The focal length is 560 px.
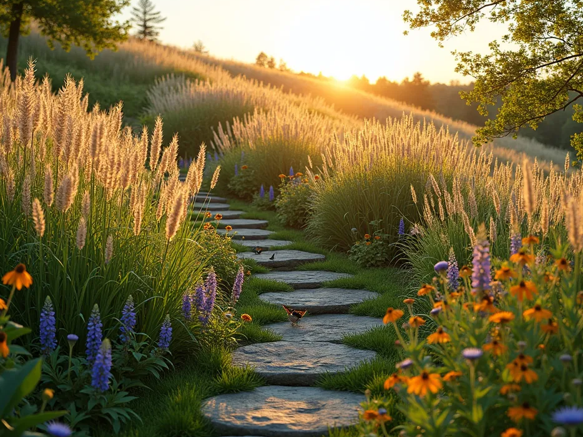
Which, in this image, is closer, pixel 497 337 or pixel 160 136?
pixel 497 337

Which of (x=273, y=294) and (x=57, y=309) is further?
(x=273, y=294)

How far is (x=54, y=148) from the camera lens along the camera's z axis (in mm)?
2865

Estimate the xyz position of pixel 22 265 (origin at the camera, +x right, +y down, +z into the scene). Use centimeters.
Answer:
(-95, 17, 200)

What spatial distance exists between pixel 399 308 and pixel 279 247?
2226mm

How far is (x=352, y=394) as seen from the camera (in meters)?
2.91

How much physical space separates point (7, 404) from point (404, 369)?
130 centimetres

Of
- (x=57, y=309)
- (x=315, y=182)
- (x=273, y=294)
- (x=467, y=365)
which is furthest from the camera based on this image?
(x=315, y=182)

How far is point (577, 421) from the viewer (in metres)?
1.35

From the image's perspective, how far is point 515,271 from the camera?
2.48 metres

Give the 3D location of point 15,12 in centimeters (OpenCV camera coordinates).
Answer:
(-702, -525, 1422)

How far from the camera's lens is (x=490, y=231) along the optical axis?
104 inches

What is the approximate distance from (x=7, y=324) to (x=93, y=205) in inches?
46.4

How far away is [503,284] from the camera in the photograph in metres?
2.52

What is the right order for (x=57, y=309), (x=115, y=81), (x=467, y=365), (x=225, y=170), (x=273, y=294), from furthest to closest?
(x=115, y=81), (x=225, y=170), (x=273, y=294), (x=57, y=309), (x=467, y=365)

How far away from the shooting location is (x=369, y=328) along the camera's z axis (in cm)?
389

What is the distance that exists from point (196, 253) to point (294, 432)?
7.59ft

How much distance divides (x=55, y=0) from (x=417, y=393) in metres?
15.1

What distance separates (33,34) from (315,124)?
1688 cm

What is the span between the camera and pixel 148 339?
3.09m

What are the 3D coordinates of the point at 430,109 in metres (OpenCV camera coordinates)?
(12.03, -9.44, 48.04)

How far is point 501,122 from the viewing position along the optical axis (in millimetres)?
6941
